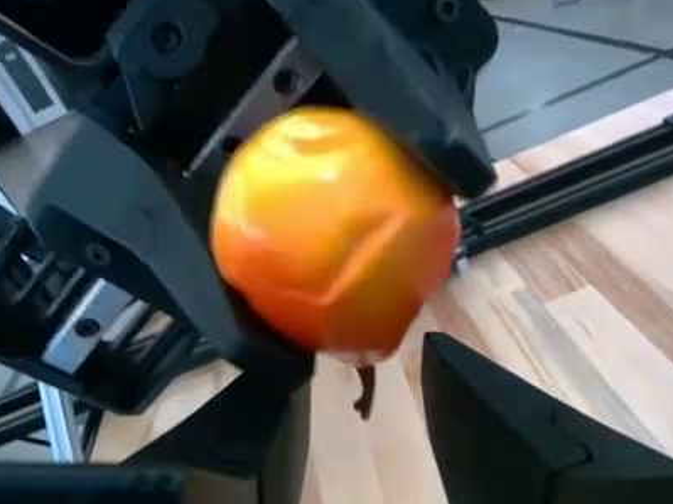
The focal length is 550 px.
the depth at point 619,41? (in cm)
Its depth is about 318.7 cm.
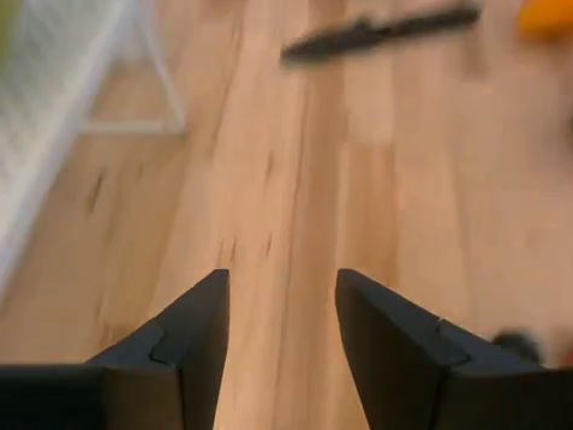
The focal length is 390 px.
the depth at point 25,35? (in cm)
Its depth is about 22.8 cm.
